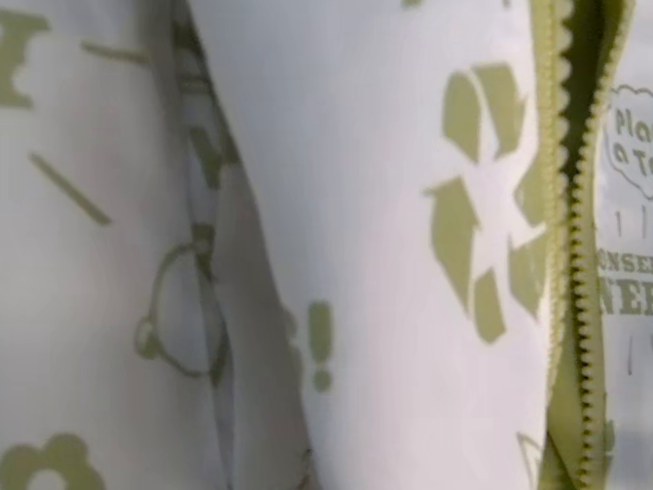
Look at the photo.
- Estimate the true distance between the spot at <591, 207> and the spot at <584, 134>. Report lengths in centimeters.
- Around 2 cm, point to point.
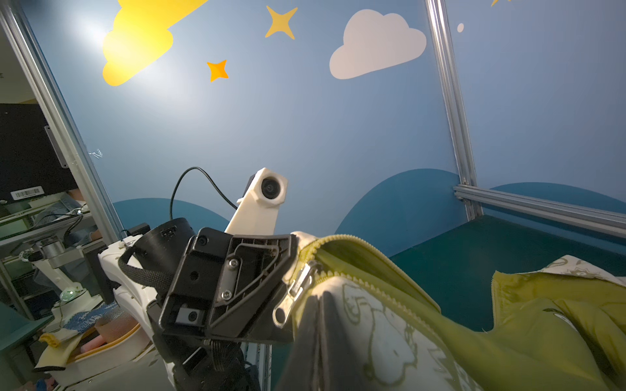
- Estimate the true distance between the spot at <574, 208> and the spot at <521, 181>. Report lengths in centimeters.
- Around 13 cm, point to point.
